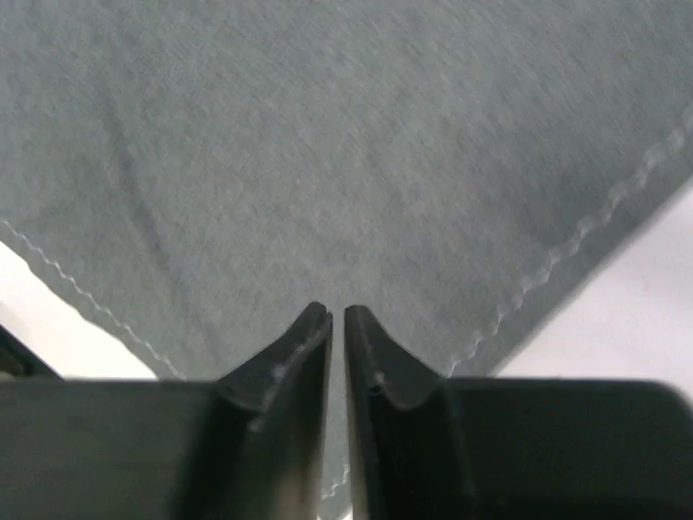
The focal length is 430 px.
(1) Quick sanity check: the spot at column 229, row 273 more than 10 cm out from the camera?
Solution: yes
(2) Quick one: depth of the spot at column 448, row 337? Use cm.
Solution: 27.5 cm
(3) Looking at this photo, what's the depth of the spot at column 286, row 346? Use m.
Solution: 0.099 m
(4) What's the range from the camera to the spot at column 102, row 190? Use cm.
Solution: 34.0 cm
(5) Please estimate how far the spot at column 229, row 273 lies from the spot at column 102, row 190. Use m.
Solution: 0.129 m
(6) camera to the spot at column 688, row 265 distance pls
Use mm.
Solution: 221 mm
